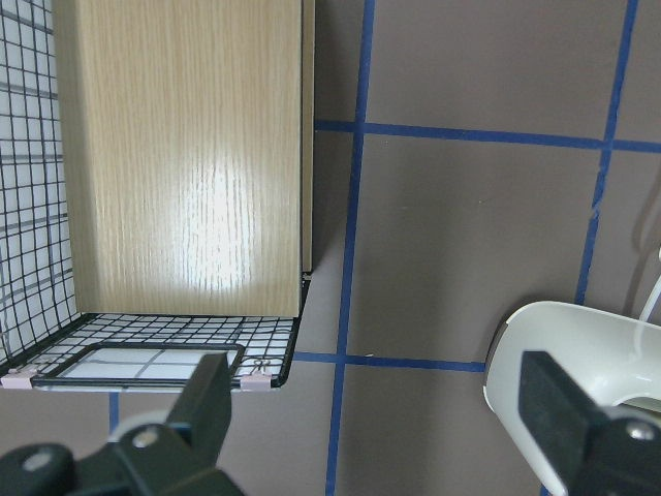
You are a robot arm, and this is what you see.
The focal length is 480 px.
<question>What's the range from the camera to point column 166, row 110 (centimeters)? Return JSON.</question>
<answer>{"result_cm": 38.1}</answer>
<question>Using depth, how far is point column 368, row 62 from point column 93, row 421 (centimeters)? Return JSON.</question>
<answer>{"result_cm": 46.1}</answer>
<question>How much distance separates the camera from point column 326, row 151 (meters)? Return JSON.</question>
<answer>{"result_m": 0.464}</answer>
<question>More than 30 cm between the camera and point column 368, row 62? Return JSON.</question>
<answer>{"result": true}</answer>
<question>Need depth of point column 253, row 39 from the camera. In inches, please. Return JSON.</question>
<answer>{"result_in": 15.0}</answer>
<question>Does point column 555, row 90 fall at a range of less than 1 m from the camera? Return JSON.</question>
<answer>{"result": true}</answer>
